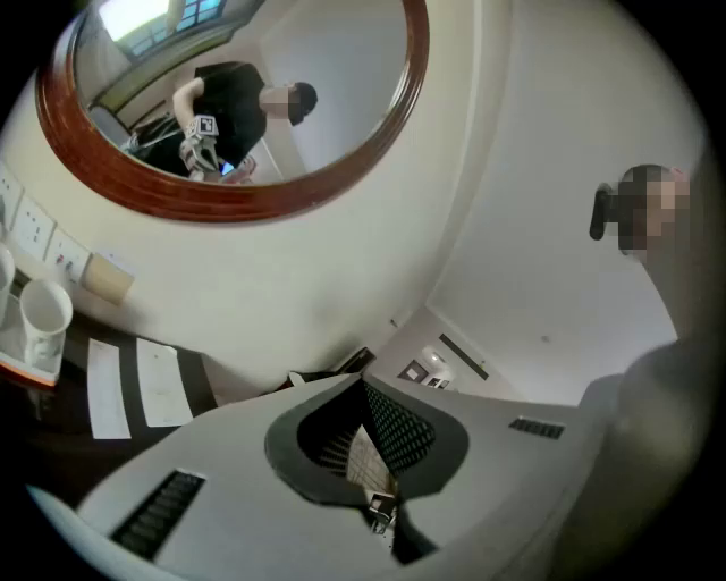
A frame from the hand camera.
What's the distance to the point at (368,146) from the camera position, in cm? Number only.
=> 37.9
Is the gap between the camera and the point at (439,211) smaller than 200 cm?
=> yes
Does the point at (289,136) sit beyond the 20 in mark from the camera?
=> no
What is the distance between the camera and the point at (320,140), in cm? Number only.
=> 30.7
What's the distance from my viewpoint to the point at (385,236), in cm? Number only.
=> 73.8
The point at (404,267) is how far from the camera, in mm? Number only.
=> 1109
